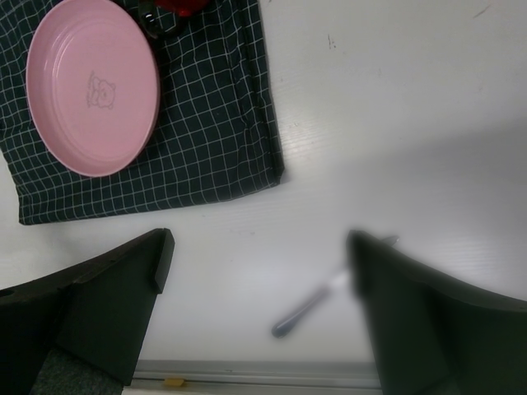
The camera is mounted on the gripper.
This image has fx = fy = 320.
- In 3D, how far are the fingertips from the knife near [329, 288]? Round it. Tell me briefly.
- approx 0.23 meters
